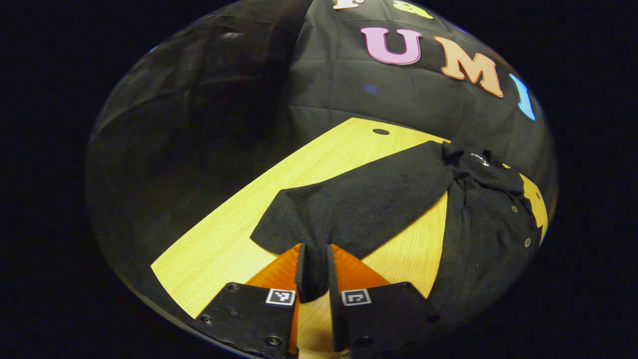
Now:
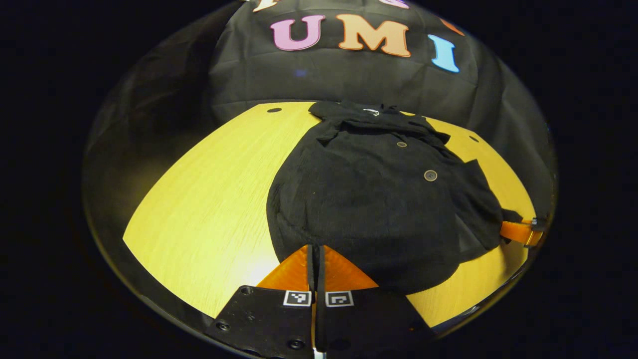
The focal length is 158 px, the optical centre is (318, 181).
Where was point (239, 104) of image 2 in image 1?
[320, 111]
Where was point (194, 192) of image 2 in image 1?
hidden
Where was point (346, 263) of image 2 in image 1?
on the gripper
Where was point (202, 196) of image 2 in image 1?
hidden
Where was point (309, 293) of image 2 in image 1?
on the gripper
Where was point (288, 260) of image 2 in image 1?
on the gripper
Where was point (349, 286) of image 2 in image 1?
on the gripper
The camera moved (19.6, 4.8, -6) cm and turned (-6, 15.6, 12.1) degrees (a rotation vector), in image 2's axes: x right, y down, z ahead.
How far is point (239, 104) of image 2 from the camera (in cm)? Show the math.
Match in image 1: (320, 111)
Lens distortion: too large to triangulate
Depth by eye ≈ 74.1 cm
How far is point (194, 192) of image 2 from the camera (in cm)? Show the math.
Match in image 1: hidden, so can't triangulate
Depth by eye ≈ 20.2 cm
